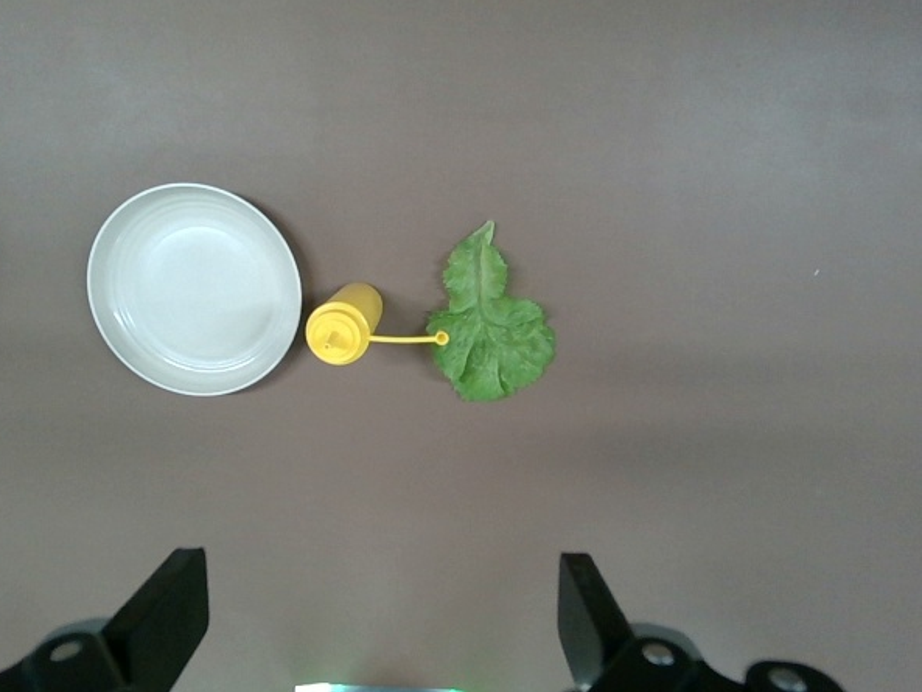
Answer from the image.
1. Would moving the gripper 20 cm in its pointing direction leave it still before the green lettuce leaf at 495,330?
yes
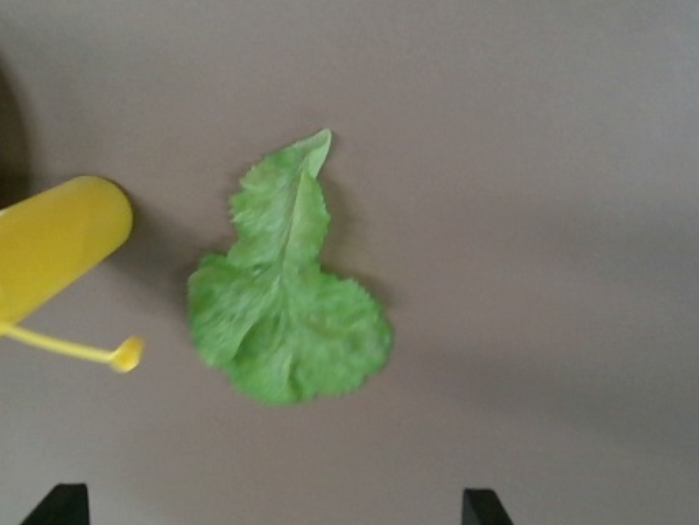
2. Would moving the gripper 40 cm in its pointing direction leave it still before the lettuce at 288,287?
no
